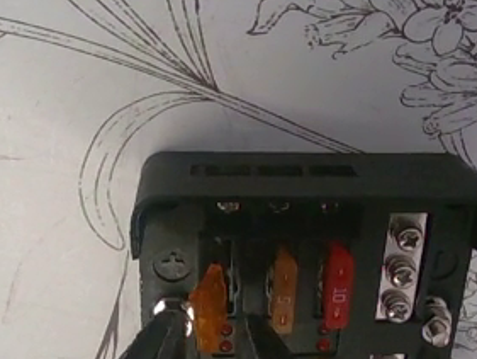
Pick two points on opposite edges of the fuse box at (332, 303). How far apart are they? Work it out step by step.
Real size ≈ 7.9 cm
Opposite edges: (141, 302), (460, 304)
Size in the image = √((460 − 141)² + (304 − 302)²) = 319 px
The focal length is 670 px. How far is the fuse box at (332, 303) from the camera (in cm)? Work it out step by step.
Depth = focal length × real size ÷ size in the image = 670 × 7.9 ÷ 319 = 16.6 cm
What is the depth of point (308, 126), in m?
0.172
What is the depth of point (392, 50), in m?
0.165
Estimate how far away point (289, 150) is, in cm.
17.5
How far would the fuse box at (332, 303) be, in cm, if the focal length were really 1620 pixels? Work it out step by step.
Depth = focal length × real size ÷ size in the image = 1620 × 7.9 ÷ 319 = 40.1 cm
